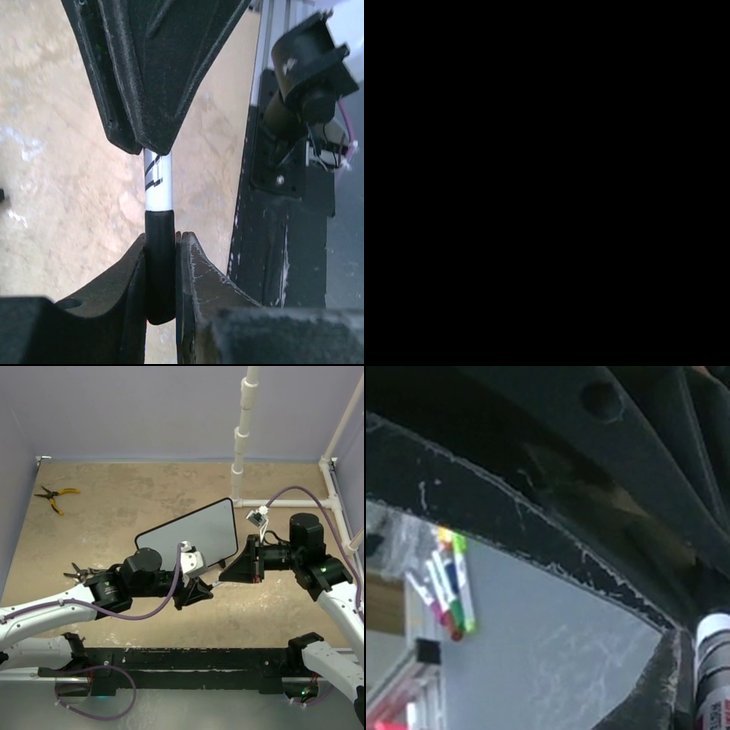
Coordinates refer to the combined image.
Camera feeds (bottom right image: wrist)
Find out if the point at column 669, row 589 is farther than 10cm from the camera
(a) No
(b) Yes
(b) Yes

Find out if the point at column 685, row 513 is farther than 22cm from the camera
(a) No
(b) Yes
(a) No

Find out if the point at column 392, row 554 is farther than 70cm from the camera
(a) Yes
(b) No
(a) Yes

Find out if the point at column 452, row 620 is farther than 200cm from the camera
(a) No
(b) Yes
(a) No

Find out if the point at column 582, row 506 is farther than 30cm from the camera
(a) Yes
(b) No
(b) No

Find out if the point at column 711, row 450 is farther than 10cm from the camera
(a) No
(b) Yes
(b) Yes

